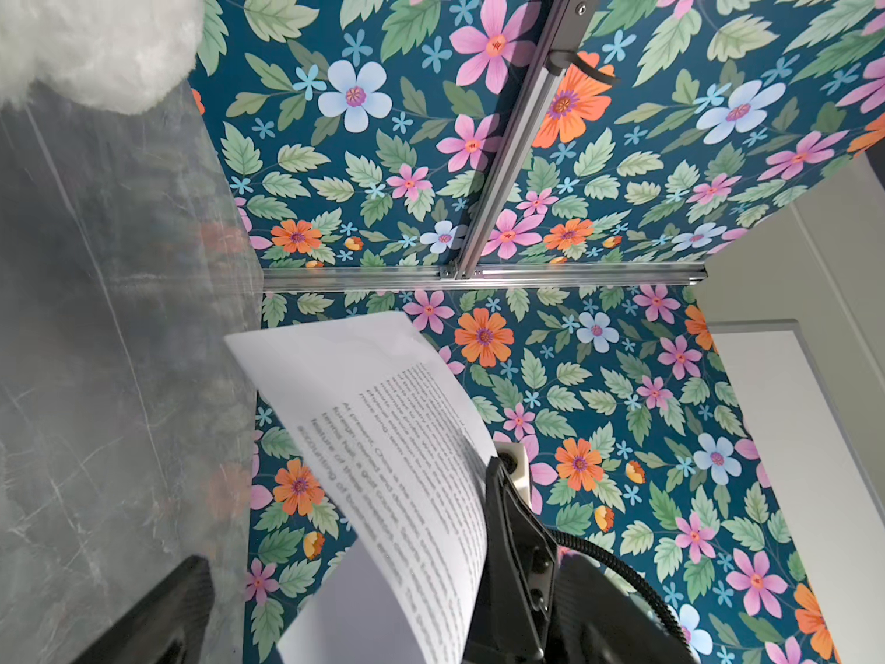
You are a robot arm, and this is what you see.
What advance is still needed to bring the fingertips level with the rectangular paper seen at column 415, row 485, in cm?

Roughly 4.5 cm.

